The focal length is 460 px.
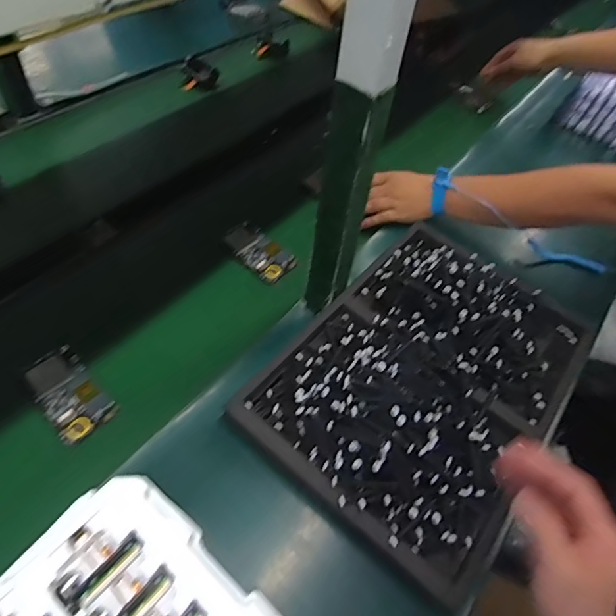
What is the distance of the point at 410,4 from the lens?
0.360 meters

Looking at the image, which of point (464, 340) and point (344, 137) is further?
point (464, 340)

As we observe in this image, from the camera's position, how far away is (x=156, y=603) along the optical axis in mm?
367

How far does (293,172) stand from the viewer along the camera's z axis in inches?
37.77

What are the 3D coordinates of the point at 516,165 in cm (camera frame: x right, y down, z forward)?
(48.9, -33.4, 107.9)

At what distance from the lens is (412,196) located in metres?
0.745

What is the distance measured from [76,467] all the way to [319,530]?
56.0cm

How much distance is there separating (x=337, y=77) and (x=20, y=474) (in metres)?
0.841

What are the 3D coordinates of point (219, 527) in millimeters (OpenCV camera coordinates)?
(-88, 218, 455)

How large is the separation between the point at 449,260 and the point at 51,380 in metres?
0.521

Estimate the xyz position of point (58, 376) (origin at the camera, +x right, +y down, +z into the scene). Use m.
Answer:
(-0.298, 0.081, 0.545)

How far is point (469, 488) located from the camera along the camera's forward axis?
481 millimetres

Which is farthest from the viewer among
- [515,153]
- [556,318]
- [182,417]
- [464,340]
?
[515,153]

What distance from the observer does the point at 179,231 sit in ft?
2.203

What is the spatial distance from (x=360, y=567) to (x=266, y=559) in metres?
0.094

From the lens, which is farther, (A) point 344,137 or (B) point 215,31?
(B) point 215,31

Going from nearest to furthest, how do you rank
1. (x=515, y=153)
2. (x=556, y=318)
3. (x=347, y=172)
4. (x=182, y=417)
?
(x=347, y=172)
(x=182, y=417)
(x=556, y=318)
(x=515, y=153)

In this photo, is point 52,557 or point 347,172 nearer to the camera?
point 52,557

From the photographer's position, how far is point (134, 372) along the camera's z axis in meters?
0.667

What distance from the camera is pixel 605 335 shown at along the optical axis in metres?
0.874

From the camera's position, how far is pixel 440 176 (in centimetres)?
74.2

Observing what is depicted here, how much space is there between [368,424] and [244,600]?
0.632 feet

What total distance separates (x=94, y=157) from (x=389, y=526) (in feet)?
2.687
